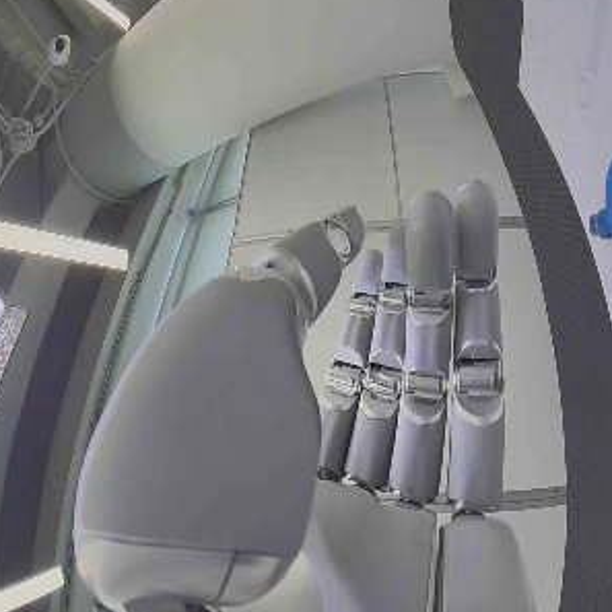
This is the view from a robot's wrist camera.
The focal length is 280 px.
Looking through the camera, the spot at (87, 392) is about 1.14 meters away.
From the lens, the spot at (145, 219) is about 1.53 meters away.
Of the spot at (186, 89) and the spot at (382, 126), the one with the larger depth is the spot at (382, 126).
